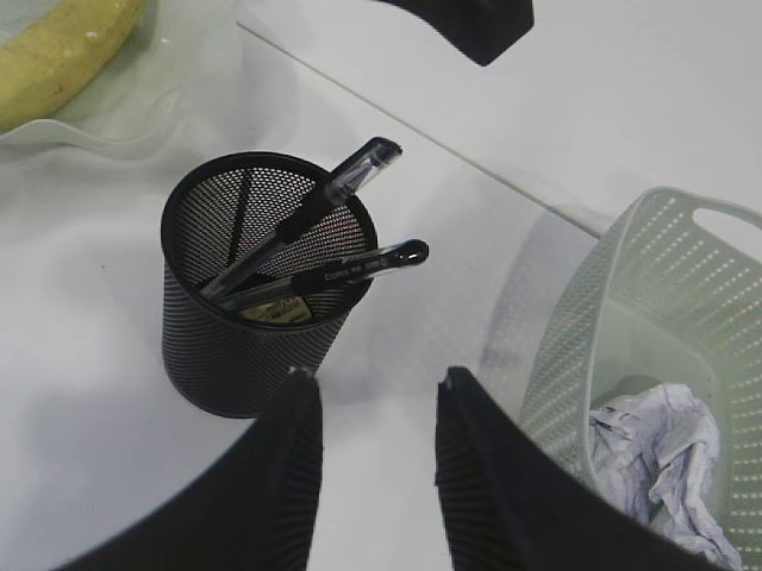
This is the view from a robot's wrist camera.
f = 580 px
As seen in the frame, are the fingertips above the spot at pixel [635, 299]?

no

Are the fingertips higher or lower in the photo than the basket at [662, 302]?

lower

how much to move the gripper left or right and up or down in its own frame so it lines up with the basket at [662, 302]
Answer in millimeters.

right: 193 millimeters / down: 112 millimeters

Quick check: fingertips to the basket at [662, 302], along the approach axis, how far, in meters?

0.239 meters

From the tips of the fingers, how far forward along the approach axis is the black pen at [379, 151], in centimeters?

12.5 centimeters

